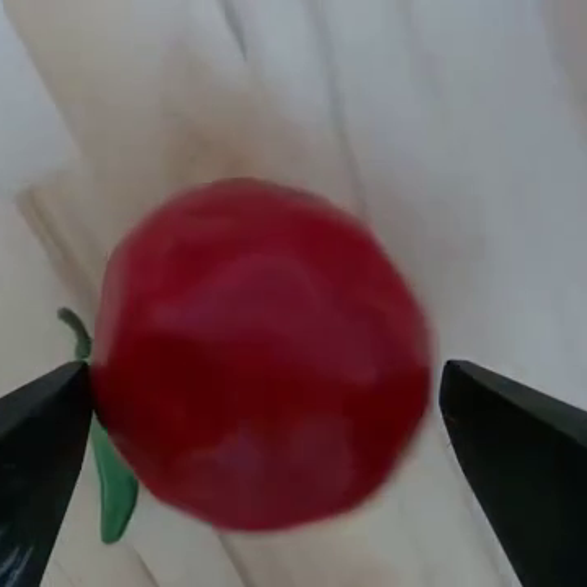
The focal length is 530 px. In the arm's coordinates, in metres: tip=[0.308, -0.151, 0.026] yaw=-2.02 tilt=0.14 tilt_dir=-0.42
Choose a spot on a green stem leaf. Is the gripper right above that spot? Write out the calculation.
Green stem leaf: pixel (105, 488)
Spot straight below the gripper: (268, 386)
Error right in the picture ≈ -0.042 m
Error up in the picture ≈ -0.042 m
Picture right, in the arm's axes = (cos(yaw), sin(yaw)) = (cos(-2.02), sin(-2.02)) = (-0.434, -0.901)
Picture up, in the arm's axes = (-sin(yaw), cos(yaw)) = (0.901, -0.434)
Move = error right · picture right + error up · picture up = -0.042 · (-0.434, -0.901) + (-0.042) · (0.901, -0.434) = (-0.020, 0.056) m
New position = tip + move = (0.308, -0.151) + (-0.020, 0.056) = (0.288, -0.095) m
Length of the move = √((-0.020)² + 0.056²) = 0.059 m
Lined up (within 0.02 m)? 0.059 ≥ 0.02, so no
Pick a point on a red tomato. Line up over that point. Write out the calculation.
Red tomato: pixel (251, 353)
Spot straight below the gripper: (268, 386)
Error right in the picture ≈ -0.005 m
Error up in the picture ≈ 0.015 m
Picture right, in the arm's axes = (cos(yaw), sin(yaw)) = (cos(-2.02), sin(-2.02)) = (-0.434, -0.901)
Picture up, in the arm's axes = (-sin(yaw), cos(yaw)) = (0.901, -0.434)
Move = error right · picture right + error up · picture up = -0.005 · (-0.434, -0.901) + 0.015 · (0.901, -0.434) = (0.016, -0.002) m
New position = tip + move = (0.308, -0.151) + (0.016, -0.002) = (0.324, -0.153) m
Length of the move = √(0.016² + (-0.002)²) = 0.016 m
Lined up already (within 0.02 m)? 0.016 < 0.02, so yes
